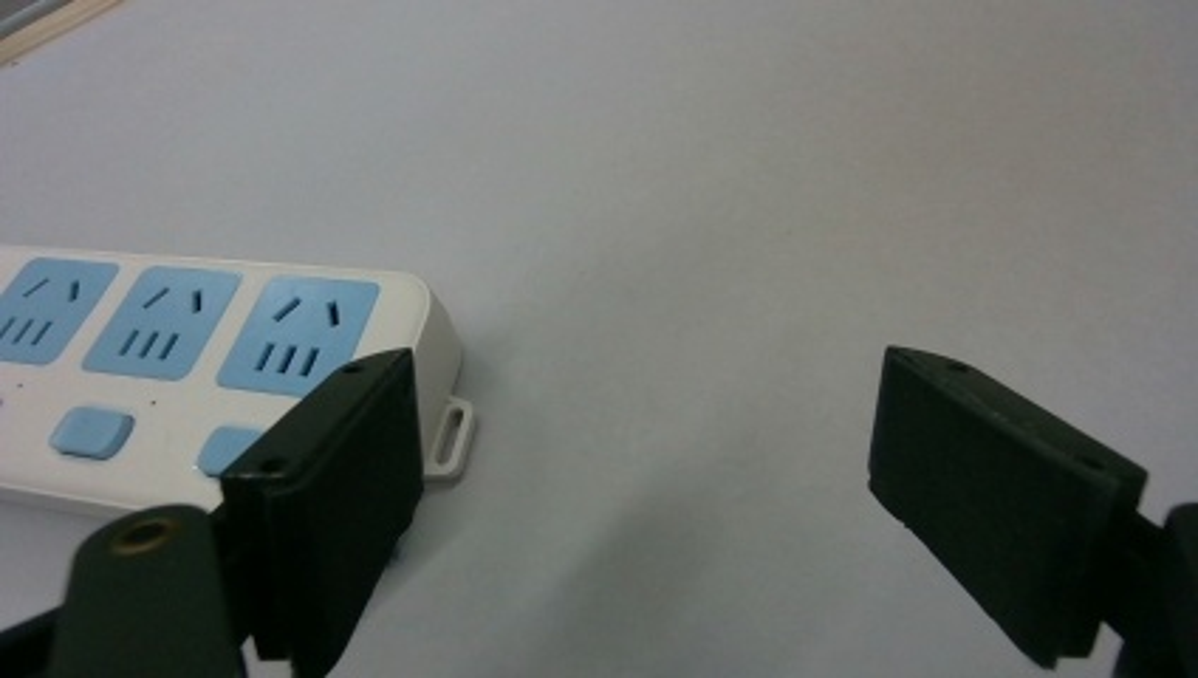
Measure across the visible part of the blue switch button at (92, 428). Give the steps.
True size ≈ 1.2 cm
Edge pixels: (88, 455), (96, 407)
Size in pixels = √((96 - 88)² + (455 - 407)²) = 49 px
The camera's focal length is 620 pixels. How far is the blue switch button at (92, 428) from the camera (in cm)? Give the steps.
Distance from the camera = focal length · true size / size in pixels = 620 · 1.2 / 49 = 15.2 cm
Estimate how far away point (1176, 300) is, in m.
0.162
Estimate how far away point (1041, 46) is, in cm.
22.0
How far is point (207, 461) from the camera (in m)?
0.139
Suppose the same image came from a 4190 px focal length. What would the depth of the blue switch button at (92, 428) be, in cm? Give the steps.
Distance from the camera = focal length · true size / size in pixels = 4190 · 1.2 / 49 = 102.6 cm
